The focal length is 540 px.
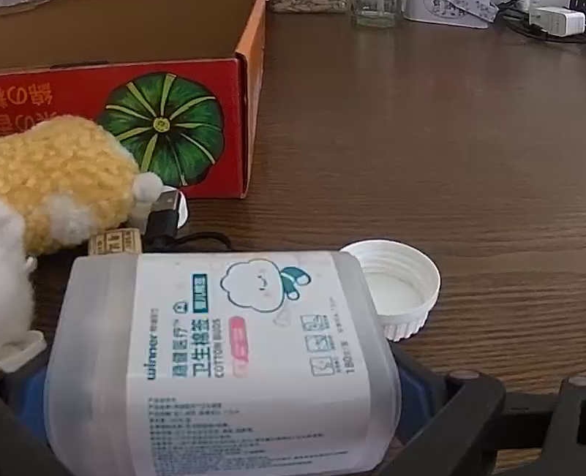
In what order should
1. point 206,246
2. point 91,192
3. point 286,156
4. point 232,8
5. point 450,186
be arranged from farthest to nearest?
1. point 232,8
2. point 286,156
3. point 450,186
4. point 206,246
5. point 91,192

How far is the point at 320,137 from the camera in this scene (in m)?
0.325

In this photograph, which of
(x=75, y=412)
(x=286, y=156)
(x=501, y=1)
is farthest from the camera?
(x=501, y=1)

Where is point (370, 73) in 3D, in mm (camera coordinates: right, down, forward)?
(65, -133, 427)

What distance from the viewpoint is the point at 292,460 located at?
4.36 inches

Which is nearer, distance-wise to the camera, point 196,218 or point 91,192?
point 91,192

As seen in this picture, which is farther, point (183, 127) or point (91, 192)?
point (183, 127)

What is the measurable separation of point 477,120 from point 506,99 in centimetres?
5.9

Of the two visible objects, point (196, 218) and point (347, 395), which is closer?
point (347, 395)

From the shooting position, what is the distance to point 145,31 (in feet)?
1.391

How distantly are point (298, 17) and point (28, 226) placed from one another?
1.623ft

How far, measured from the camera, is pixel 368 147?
315 mm

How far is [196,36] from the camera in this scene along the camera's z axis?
428 millimetres

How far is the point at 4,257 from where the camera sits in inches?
5.64

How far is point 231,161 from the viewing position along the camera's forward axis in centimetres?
24.8

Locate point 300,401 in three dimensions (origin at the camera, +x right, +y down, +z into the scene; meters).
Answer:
(0.002, 0.033, 0.108)

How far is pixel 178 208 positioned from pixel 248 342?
5.29 inches

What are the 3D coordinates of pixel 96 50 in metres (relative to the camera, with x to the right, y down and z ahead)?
(-0.168, -0.164, 0.432)

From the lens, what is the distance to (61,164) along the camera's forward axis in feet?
0.636

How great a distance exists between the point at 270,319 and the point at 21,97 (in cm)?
17.9

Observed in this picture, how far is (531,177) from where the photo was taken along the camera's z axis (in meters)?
0.291

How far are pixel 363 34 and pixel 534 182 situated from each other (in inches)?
12.29

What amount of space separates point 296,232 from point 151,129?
8.0 cm
